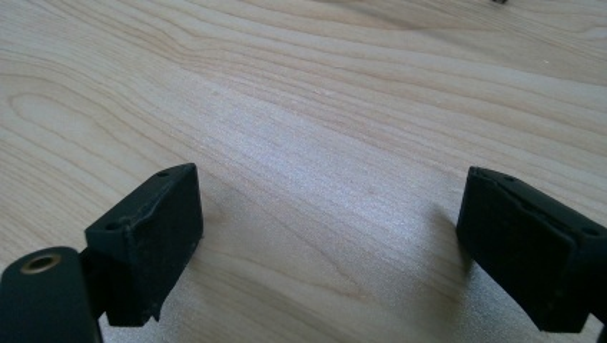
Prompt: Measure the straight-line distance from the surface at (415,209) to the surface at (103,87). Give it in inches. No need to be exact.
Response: ~5in

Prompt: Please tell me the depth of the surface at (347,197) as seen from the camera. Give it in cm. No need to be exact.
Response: ~11cm

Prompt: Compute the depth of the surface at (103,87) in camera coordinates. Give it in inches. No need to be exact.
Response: ~5in

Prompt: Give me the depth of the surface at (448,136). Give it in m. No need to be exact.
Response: ~0.12m

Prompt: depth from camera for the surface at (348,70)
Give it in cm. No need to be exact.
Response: ~13cm

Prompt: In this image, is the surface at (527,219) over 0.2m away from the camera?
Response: no

